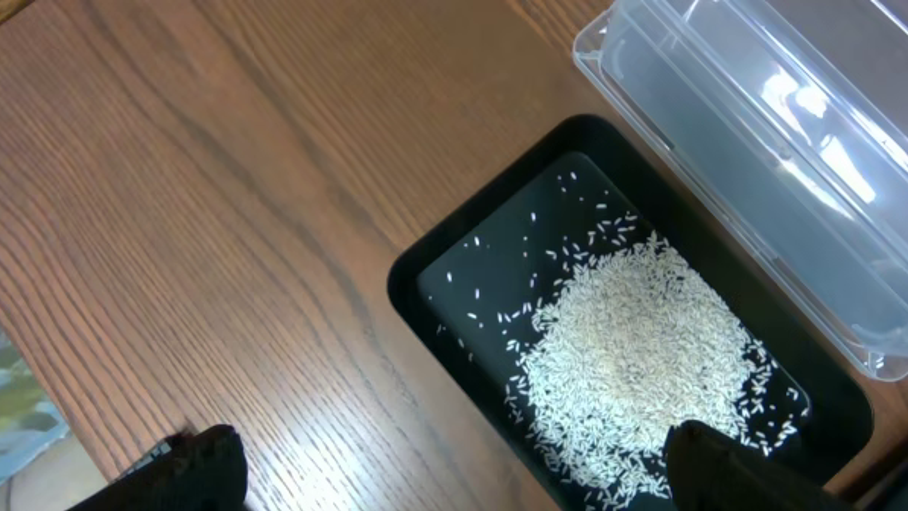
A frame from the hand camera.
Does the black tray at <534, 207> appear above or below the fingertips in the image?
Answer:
Above
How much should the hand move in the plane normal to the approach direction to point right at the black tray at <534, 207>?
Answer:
Right by 0.059 m, then down by 0.041 m
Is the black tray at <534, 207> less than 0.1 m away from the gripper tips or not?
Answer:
No
